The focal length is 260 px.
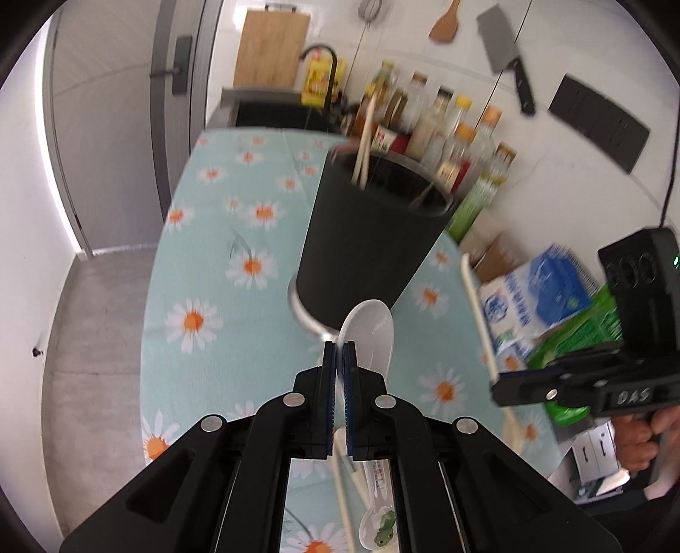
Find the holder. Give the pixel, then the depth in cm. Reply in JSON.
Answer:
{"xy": [374, 238], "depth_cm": 17.2}

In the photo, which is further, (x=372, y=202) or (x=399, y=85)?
(x=399, y=85)

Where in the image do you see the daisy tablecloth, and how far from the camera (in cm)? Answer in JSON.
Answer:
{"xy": [204, 272], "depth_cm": 27.6}

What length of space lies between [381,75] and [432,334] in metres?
0.72

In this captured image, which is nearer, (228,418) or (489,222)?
(228,418)

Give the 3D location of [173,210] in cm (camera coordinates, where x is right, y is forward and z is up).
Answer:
(-25.3, 32.5, 11.1)

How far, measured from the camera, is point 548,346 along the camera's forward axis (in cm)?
29.2

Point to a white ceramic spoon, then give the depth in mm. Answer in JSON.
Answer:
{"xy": [374, 327], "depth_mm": 140}

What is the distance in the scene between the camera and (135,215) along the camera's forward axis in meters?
1.09

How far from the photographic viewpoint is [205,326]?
9.30 inches

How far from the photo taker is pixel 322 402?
82mm

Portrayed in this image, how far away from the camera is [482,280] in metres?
0.39

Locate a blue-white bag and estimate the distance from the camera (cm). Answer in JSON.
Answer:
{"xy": [535, 293], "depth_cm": 30.1}

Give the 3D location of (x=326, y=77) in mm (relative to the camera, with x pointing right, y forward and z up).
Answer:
(-61, 817, 833)

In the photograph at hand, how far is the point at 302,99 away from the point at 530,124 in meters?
0.91

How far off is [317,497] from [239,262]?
263 mm

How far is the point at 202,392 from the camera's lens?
195mm

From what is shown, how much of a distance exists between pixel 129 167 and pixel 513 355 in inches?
61.32

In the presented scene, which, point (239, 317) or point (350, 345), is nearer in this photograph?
point (350, 345)

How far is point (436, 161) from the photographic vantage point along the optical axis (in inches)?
17.83

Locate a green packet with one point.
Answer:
(582,332)

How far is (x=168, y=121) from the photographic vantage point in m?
0.80

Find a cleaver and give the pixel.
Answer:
[505,55]
